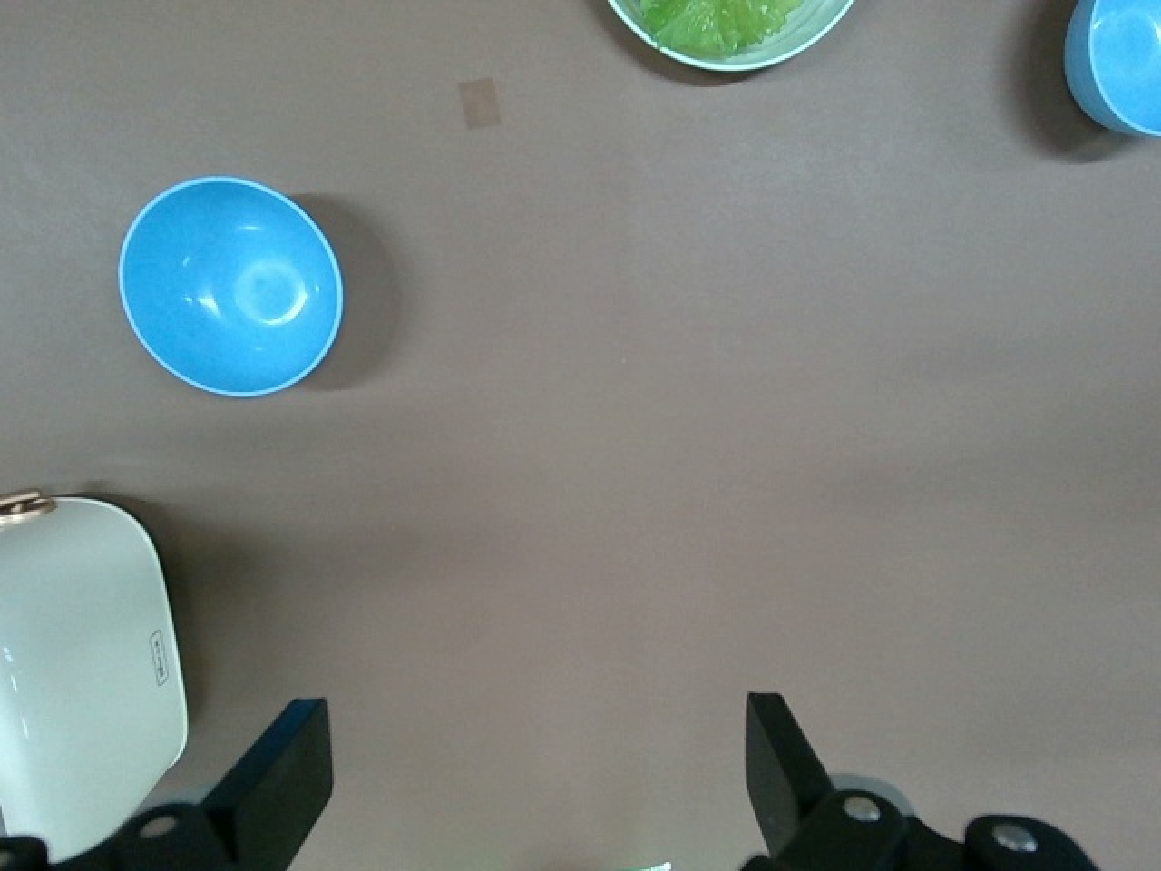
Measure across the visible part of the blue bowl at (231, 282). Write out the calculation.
Actual size ≈ 13.4 cm
Edge pixels: (231, 178), (231, 394)
Apparent size = 394 - 178 = 216 px
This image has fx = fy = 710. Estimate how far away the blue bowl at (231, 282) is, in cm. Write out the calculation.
Depth = focal length * actual size / apparent size = 710 * 13.4 / 216 = 44.0 cm
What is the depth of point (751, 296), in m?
0.517
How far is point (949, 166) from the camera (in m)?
0.506
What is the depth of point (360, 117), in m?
0.470
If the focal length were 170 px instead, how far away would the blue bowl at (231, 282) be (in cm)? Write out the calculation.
Depth = focal length * actual size / apparent size = 170 * 13.4 / 216 = 10.5 cm
